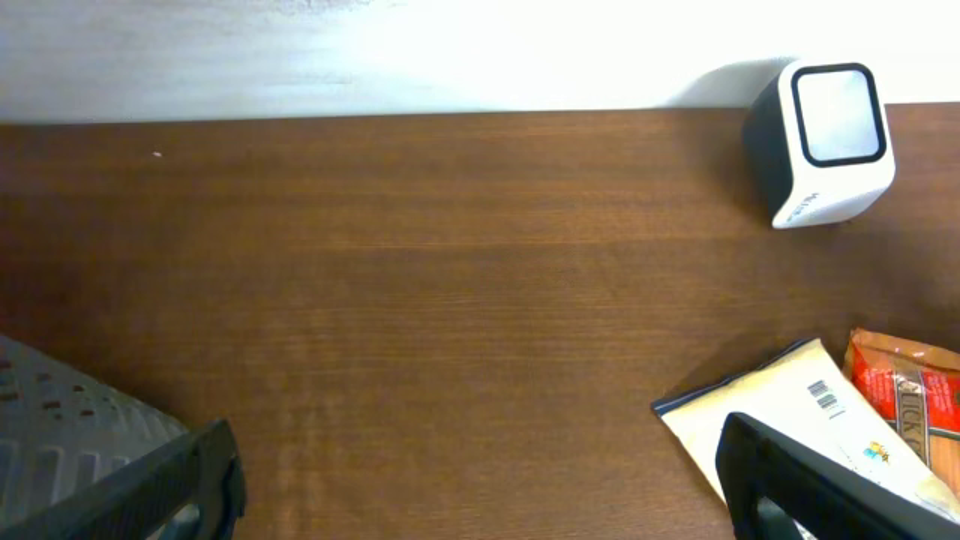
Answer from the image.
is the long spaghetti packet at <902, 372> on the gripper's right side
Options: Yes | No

Yes

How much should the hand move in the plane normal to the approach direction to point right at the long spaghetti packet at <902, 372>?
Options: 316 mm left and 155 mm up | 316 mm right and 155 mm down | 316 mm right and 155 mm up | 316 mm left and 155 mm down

316 mm right and 155 mm down

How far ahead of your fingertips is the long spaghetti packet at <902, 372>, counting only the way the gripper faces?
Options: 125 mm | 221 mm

221 mm

